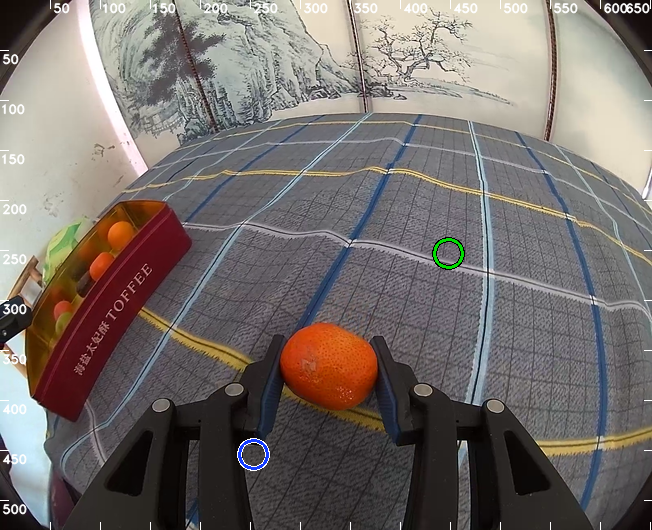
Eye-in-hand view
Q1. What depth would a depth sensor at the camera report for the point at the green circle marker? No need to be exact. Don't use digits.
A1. Seventeen centimetres.

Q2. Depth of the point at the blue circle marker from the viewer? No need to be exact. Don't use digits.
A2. Ten centimetres.

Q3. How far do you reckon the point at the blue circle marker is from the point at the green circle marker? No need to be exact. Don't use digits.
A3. Eighteen centimetres.

